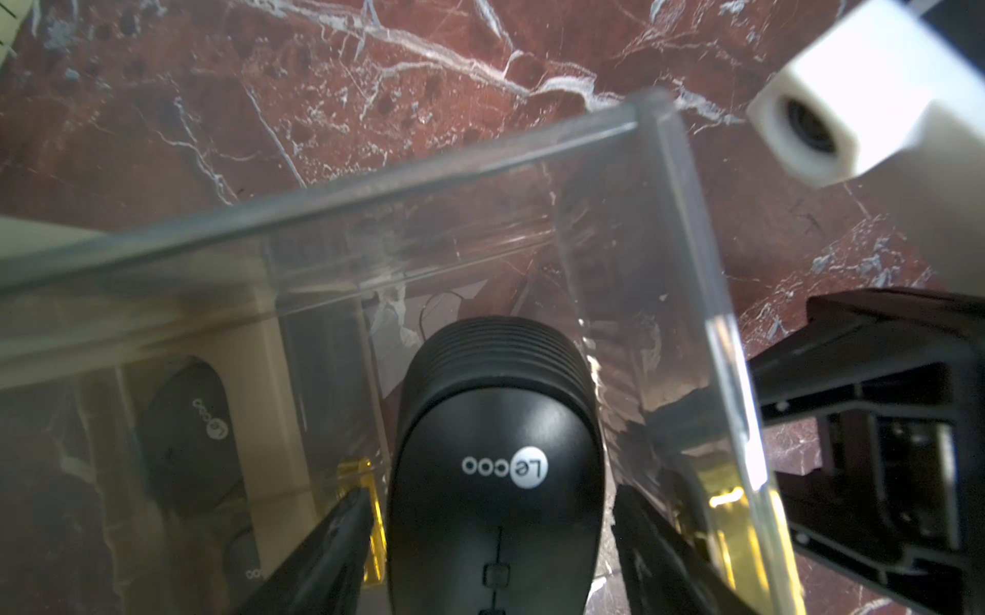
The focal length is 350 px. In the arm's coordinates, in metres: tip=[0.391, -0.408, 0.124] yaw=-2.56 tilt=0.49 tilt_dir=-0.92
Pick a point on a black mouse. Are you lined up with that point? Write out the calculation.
Black mouse: at (497, 481)
Where the gripper would land: (492, 500)
Gap right in the image ~ 0.001 m
Gap up in the image ~ 0.011 m
Image right, in the arm's axes = (cos(yaw), sin(yaw)) = (cos(-2.56), sin(-2.56)) = (-0.836, -0.549)
Image up, in the arm's axes = (-sin(yaw), cos(yaw)) = (0.549, -0.836)
Move = gap right * image right + gap up * image up = 0.001 * (-0.836, -0.549) + 0.011 * (0.549, -0.836) = (0.005, -0.010) m
Target = tip + move = (0.391, -0.408) + (0.005, -0.010) = (0.396, -0.418) m
Length of the move = sqrt(0.005**2 + (-0.010)**2) = 0.011 m
Lined up (within 0.02 m)? 0.011 < 0.02, so yes
